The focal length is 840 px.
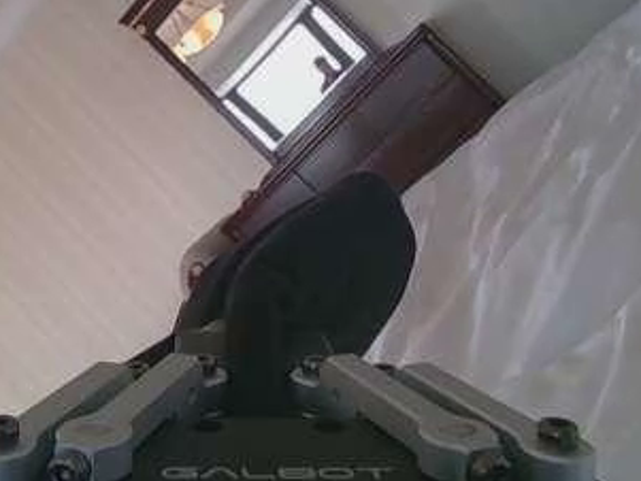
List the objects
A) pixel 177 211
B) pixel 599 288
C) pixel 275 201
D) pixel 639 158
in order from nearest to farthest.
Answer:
pixel 599 288 < pixel 639 158 < pixel 275 201 < pixel 177 211

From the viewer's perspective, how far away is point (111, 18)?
148.60 inches

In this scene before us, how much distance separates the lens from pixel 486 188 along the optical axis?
1227mm

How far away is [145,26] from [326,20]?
2.731 feet

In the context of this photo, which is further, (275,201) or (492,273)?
(275,201)

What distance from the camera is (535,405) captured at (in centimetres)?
58.5

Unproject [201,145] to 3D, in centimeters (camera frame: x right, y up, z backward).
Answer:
(-56.3, 44.7, -387.6)

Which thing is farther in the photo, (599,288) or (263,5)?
(263,5)

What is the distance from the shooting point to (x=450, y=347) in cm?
79.4

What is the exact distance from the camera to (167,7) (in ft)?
12.05

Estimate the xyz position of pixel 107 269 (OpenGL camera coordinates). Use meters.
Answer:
(-1.068, -0.144, -4.119)

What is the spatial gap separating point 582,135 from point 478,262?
0.24 metres

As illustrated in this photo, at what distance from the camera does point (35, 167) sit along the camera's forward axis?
4035 mm

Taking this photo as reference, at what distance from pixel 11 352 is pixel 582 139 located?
12.792 ft

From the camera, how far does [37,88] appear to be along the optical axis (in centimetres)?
392.4

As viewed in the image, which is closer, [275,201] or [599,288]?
[599,288]

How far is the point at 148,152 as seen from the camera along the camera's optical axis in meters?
3.92

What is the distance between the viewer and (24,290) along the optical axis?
4223 millimetres

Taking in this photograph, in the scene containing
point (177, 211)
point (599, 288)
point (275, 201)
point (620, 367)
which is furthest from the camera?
point (177, 211)

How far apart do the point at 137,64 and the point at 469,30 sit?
4.946 feet

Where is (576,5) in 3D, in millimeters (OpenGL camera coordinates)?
(1032, 964, -3476)

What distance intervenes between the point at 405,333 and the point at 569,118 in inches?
17.93

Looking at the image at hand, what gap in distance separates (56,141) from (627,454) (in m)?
3.85
